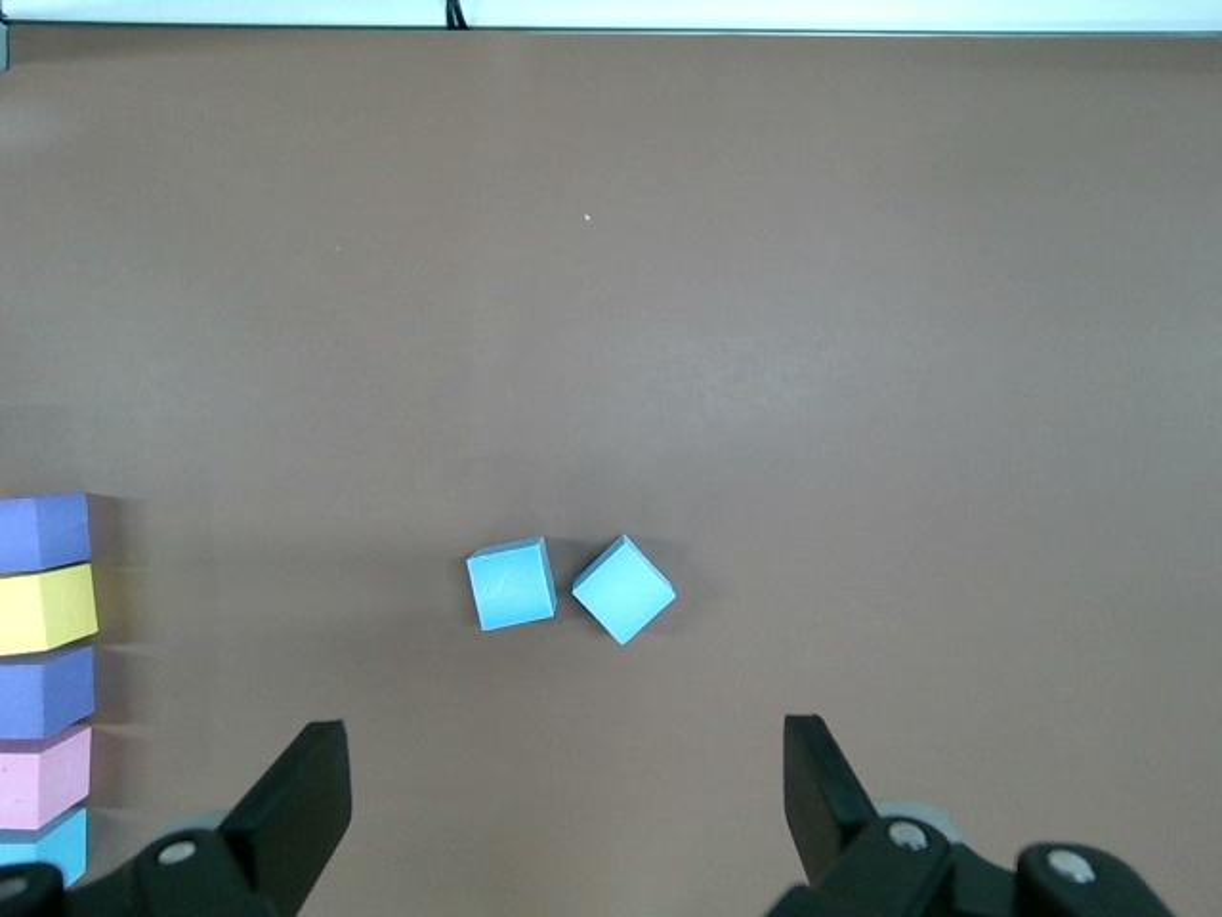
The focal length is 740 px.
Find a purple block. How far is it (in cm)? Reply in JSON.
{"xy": [44, 686], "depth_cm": 59.9}
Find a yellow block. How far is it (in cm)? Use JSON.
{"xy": [48, 610], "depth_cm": 60.0}
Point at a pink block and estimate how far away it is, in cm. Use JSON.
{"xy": [44, 774], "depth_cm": 59.7}
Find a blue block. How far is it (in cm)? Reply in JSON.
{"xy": [621, 587], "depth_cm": 60.3}
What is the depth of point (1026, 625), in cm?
65.1
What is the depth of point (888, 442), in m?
0.65
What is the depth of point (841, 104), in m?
0.64
